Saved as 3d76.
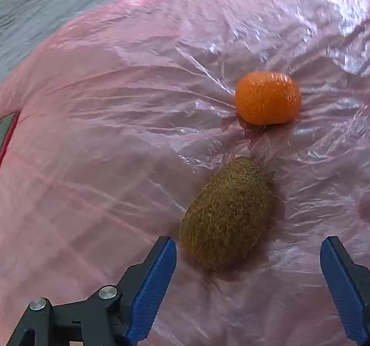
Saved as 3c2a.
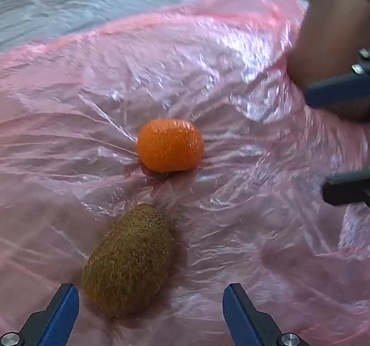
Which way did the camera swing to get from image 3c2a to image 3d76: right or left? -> Left
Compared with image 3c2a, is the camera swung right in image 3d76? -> No
